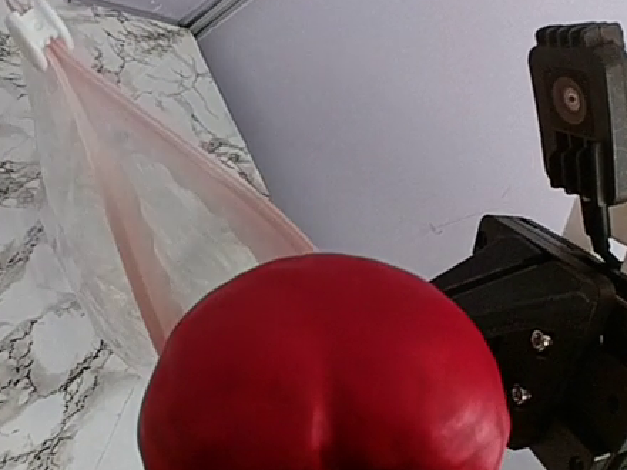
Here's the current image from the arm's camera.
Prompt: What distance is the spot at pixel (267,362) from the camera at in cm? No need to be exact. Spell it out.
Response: Seven centimetres.

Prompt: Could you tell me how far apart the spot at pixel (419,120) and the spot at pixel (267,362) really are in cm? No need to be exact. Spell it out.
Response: Fifty-eight centimetres.

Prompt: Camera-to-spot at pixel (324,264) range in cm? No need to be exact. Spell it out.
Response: Nine centimetres.

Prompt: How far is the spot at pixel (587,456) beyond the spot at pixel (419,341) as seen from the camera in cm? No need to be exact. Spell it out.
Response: Five centimetres.

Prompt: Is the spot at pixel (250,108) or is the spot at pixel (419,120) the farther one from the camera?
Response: The spot at pixel (250,108).

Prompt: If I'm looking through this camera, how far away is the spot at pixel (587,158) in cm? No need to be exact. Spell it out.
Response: Thirteen centimetres.

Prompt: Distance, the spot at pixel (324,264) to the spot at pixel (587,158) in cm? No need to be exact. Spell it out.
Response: Nine centimetres.

